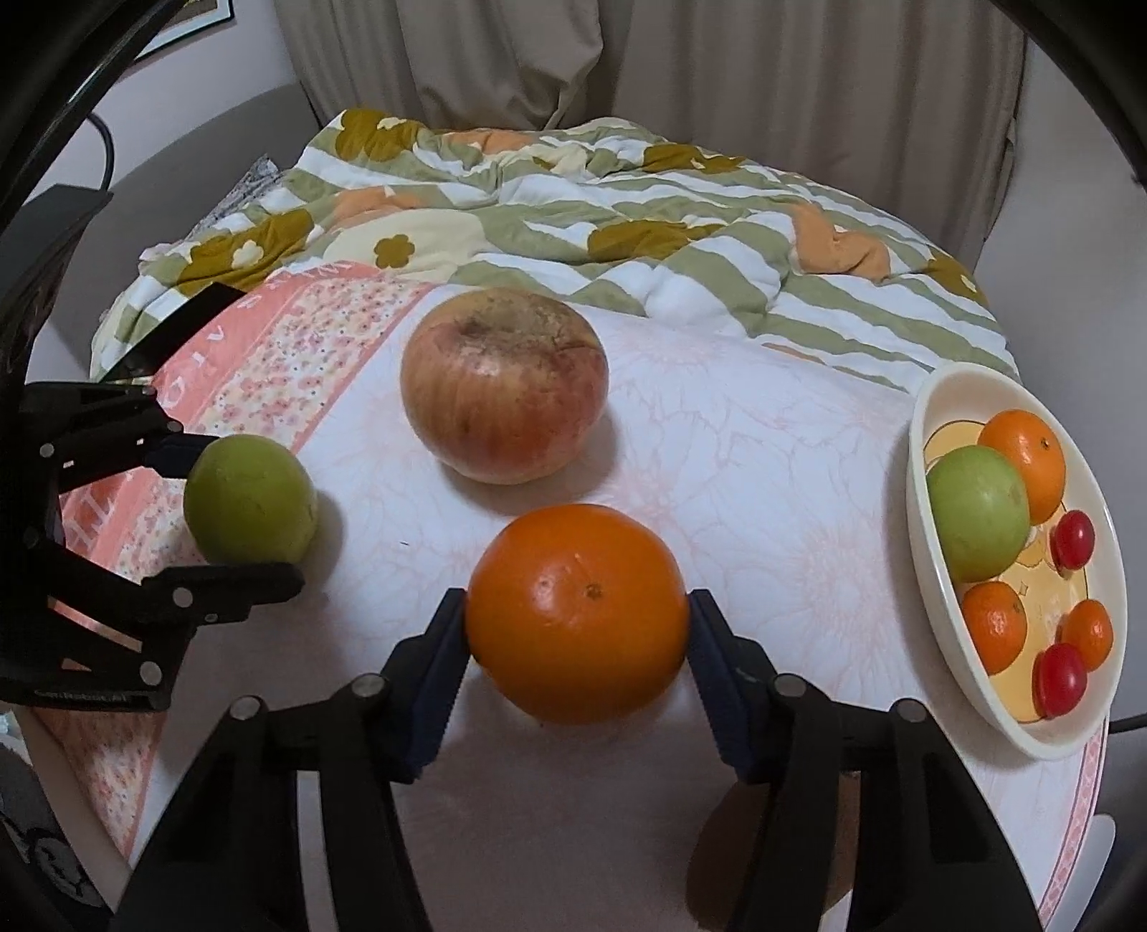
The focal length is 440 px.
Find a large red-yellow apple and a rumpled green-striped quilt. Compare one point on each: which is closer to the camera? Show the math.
Large red-yellow apple: pixel (502, 388), depth: about 11.8 cm
Rumpled green-striped quilt: pixel (646, 216), depth: about 62.2 cm
Depths: 11.8 < 62.2
Closer: large red-yellow apple
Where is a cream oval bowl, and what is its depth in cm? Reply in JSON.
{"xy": [916, 495], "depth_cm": 12.1}
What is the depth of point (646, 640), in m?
0.093
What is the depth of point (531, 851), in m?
0.102
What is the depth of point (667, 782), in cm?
11.2
